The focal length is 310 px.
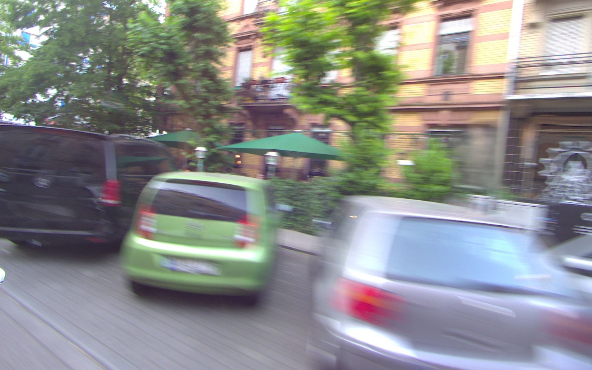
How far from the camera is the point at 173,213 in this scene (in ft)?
11.3

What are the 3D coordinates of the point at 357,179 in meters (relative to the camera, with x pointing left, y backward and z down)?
(-1.49, -7.65, -0.14)

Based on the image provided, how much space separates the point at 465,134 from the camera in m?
9.50

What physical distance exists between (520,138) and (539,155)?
697cm

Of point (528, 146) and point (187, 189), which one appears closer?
point (187, 189)

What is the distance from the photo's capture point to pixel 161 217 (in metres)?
3.42

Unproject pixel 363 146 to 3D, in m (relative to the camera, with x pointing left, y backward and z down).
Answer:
(-1.67, -7.80, -0.93)

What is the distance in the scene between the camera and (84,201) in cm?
444

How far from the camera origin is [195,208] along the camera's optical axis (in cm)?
346

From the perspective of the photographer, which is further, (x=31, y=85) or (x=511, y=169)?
(x=31, y=85)

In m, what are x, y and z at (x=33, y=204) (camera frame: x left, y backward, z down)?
(3.62, -4.35, 0.26)

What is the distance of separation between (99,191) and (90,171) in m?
0.30

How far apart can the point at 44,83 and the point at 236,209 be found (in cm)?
1256

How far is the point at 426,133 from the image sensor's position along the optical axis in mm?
11125

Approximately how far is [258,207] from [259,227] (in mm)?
221

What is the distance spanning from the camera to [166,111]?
18.4 meters

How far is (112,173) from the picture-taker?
463 centimetres

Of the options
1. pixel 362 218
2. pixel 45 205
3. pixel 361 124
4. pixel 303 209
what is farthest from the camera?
pixel 303 209

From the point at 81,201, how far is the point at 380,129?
7.10 metres

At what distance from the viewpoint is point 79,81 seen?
1263 cm

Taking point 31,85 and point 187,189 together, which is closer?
point 187,189

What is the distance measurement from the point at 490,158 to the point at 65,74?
52.3 ft

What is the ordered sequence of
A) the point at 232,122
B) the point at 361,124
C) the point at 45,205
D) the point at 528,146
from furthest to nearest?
the point at 232,122 → the point at 528,146 → the point at 361,124 → the point at 45,205
